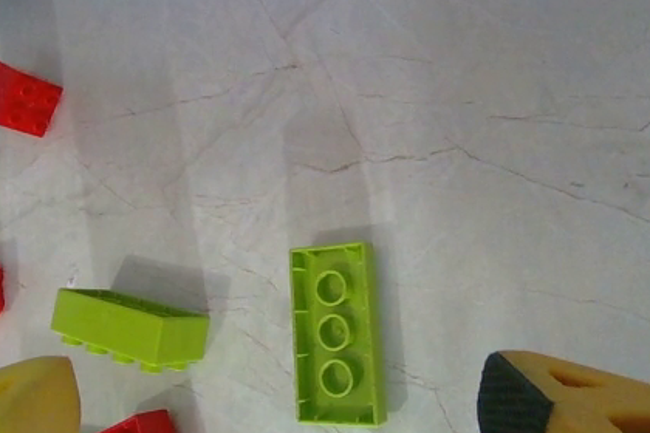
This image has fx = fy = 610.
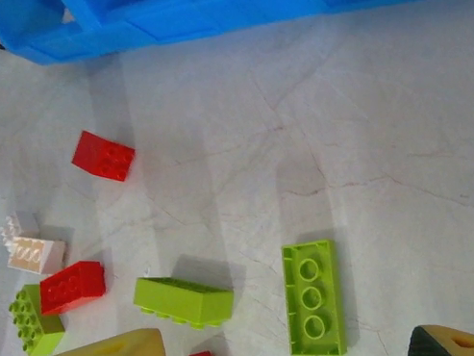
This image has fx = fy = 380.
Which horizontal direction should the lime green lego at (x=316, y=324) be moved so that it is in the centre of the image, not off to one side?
left

